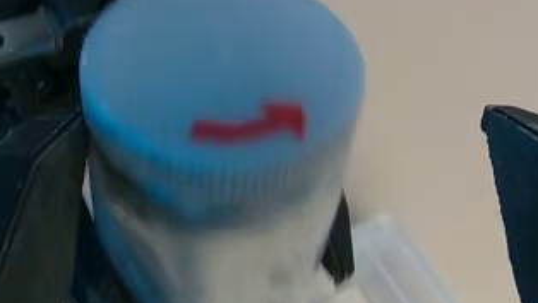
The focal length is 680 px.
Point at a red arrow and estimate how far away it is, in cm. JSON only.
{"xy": [278, 117], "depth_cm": 11.5}
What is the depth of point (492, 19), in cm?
37.3
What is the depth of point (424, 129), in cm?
31.8
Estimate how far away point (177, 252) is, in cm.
12.8
